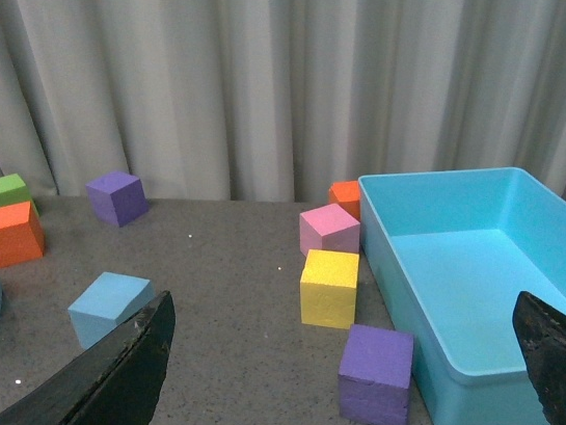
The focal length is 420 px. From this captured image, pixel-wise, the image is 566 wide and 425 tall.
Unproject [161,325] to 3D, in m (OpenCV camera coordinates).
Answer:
(-0.027, 0.026, 0.095)

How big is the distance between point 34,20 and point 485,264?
69.5 centimetres

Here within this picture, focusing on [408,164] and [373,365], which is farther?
[408,164]

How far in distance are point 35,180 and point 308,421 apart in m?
0.632

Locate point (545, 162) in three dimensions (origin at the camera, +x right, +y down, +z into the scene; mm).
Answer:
(438, -83, 665)

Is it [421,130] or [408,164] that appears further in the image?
[408,164]

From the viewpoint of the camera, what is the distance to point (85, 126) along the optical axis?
0.660m

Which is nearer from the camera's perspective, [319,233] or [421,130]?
[319,233]

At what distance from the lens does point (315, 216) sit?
0.549 metres

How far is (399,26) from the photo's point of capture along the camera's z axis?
0.609m

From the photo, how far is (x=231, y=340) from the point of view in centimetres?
44.9

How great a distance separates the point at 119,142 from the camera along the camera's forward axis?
2.284 ft

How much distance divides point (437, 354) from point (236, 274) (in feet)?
0.957

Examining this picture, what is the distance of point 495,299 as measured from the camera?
48.4cm

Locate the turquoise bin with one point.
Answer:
(488, 268)

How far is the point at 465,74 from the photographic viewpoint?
0.619 metres

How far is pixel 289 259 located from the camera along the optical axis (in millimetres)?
570

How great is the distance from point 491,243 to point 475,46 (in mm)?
297
